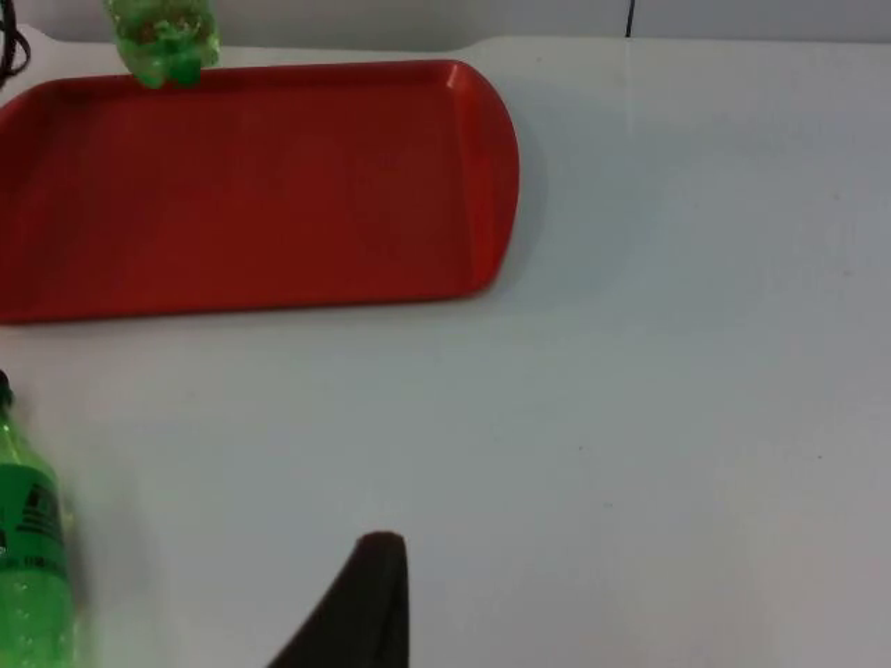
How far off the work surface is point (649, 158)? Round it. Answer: Its height is 0 inches.
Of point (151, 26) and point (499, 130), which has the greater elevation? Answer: It's point (151, 26).
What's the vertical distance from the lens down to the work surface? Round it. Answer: The camera is at 15 inches.
